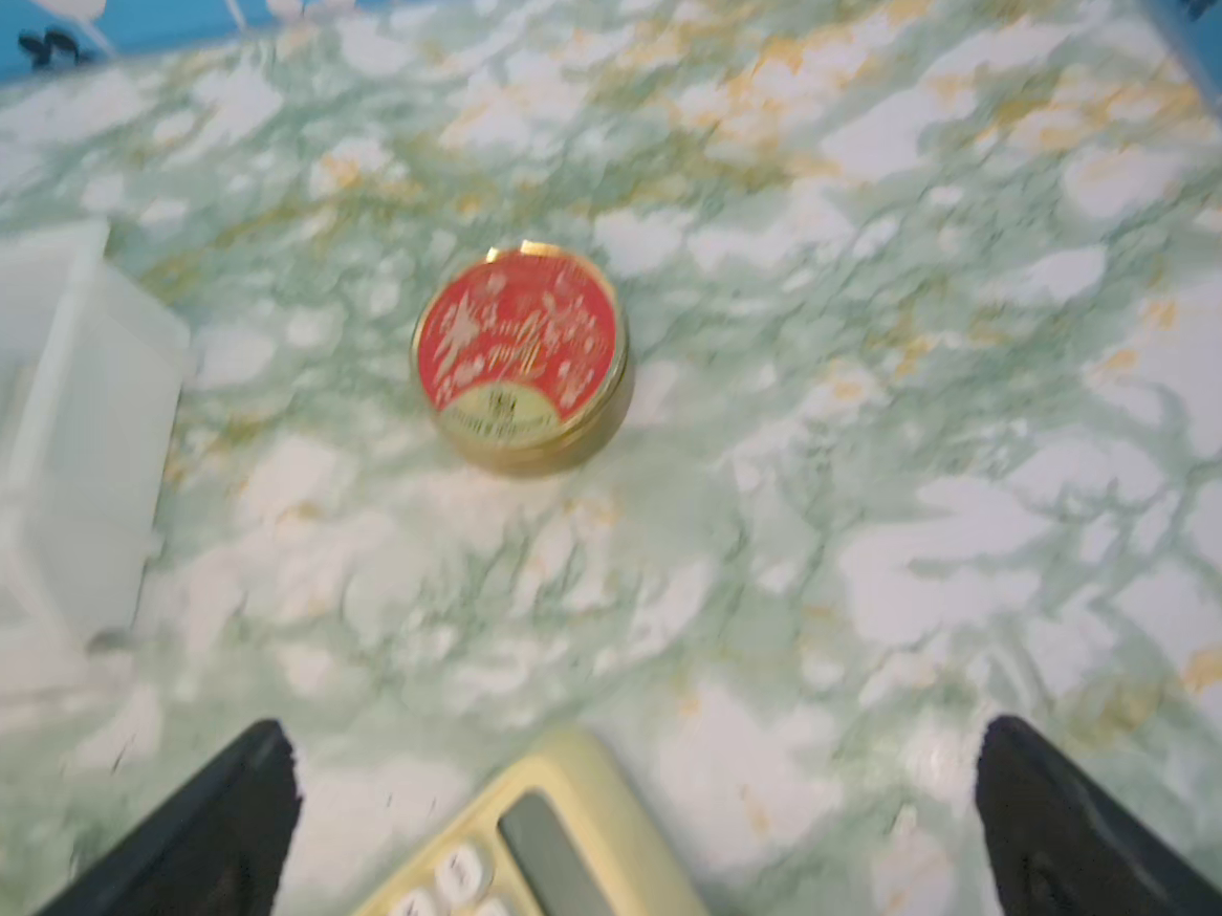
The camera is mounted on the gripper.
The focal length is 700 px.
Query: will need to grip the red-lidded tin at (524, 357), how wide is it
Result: 92 mm.
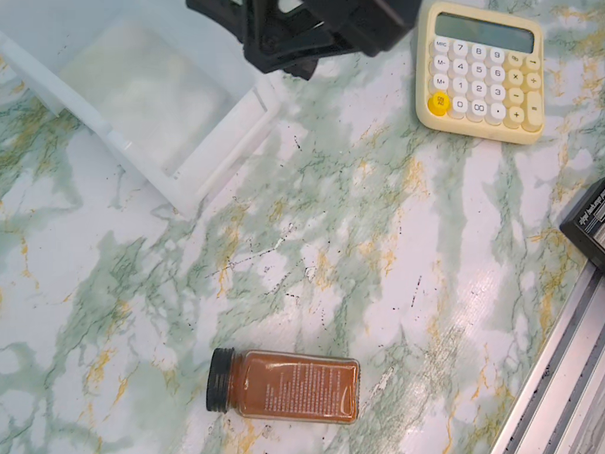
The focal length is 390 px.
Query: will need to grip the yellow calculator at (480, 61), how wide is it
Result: 123 mm.
